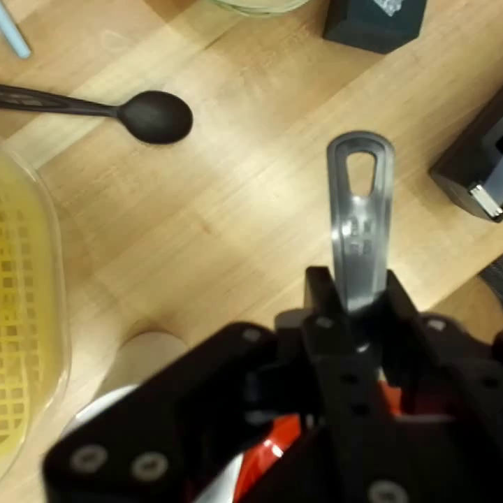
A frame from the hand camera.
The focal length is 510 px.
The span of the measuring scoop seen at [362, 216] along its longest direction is 5.2 cm.
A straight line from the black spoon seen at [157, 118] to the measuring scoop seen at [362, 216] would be 22.2 cm long.
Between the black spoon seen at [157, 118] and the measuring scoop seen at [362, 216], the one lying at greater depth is the black spoon.
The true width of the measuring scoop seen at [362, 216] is 1.7 cm.
